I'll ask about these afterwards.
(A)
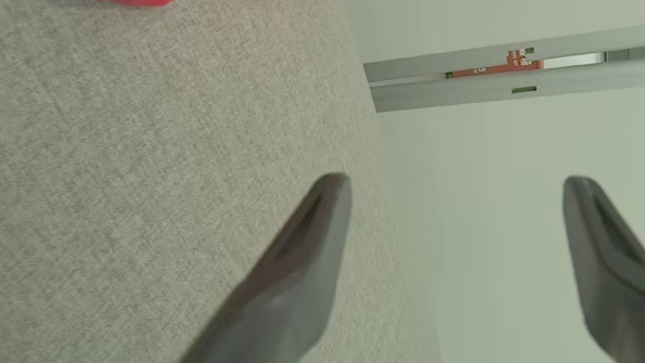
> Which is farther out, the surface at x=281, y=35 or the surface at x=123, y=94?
the surface at x=281, y=35
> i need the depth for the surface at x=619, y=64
651 mm
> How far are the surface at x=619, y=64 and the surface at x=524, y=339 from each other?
561 mm
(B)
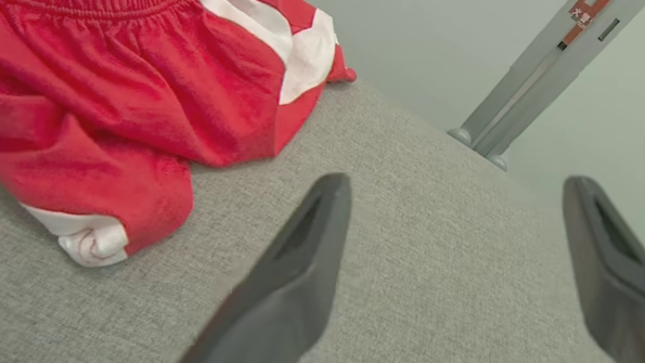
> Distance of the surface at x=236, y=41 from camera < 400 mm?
yes
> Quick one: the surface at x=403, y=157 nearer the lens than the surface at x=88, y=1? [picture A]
no
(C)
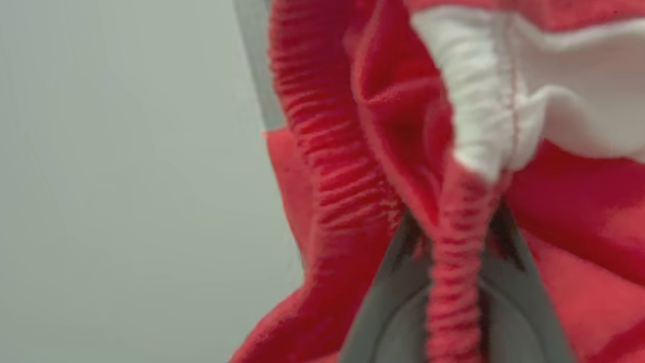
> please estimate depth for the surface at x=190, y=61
526 mm
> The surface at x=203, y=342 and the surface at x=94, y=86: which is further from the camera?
the surface at x=203, y=342
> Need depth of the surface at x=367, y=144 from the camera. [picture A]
416 mm
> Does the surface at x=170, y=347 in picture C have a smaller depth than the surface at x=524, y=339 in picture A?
yes
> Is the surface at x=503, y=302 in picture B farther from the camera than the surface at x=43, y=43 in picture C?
no
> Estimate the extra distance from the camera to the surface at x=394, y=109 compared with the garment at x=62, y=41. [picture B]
207 mm
